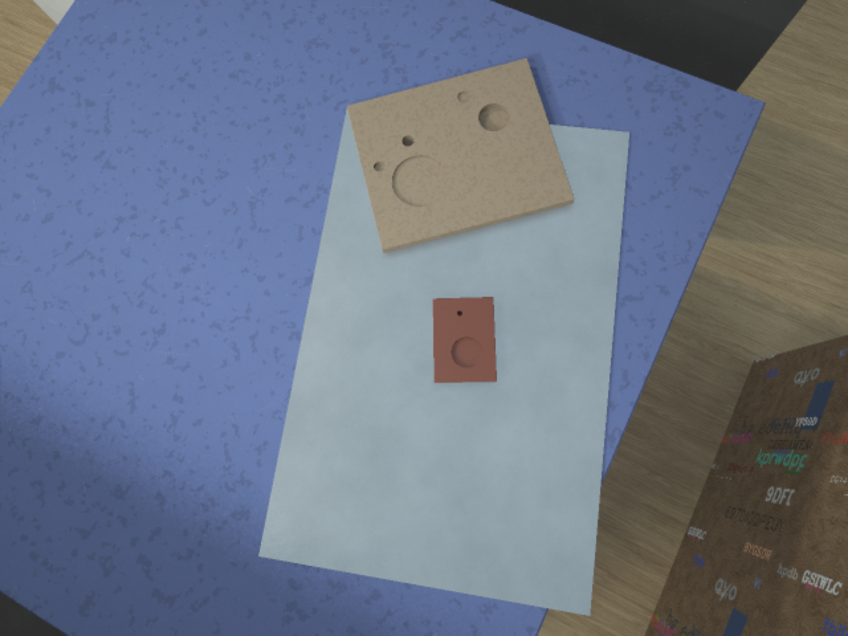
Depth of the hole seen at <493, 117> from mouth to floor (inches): 0.4
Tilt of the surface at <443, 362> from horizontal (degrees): 0
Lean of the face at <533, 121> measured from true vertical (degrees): 90
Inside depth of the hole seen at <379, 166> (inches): 0.2
